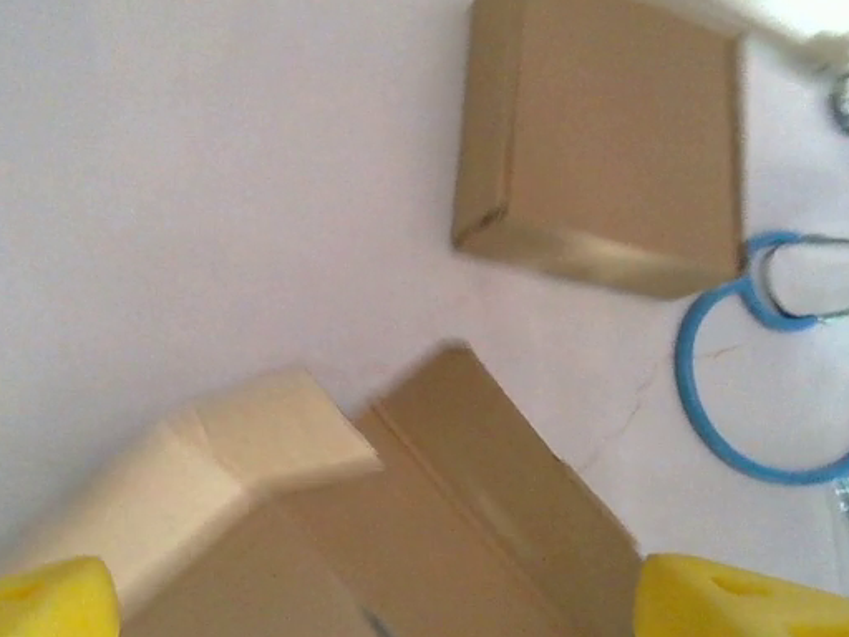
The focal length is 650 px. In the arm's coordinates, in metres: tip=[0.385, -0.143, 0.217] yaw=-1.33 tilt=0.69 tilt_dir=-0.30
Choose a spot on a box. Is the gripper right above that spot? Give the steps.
Box: at (601, 158)
Where the gripper would land: (188, 483)
Error right in the picture ≈ 0.193 m
Error up in the picture ≈ 0.158 m
Picture right, in the arm's axes = (cos(yaw), sin(yaw)) = (cos(-1.33), sin(-1.33)) = (0.238, -0.971)
Picture up, in the arm's axes = (-sin(yaw), cos(yaw)) = (0.971, 0.238)
Move = error right * picture right + error up * picture up = 0.193 * (0.238, -0.971) + 0.158 * (0.971, 0.238) = (0.199, -0.150) m
Goal = tip + move = (0.385, -0.143) + (0.199, -0.150) = (0.584, -0.293) m
Length of the move = sqrt(0.199^2 + (-0.150)^2) = 0.249 m
Lined up (within 0.02 m)? 0.249 >= 0.02, so no
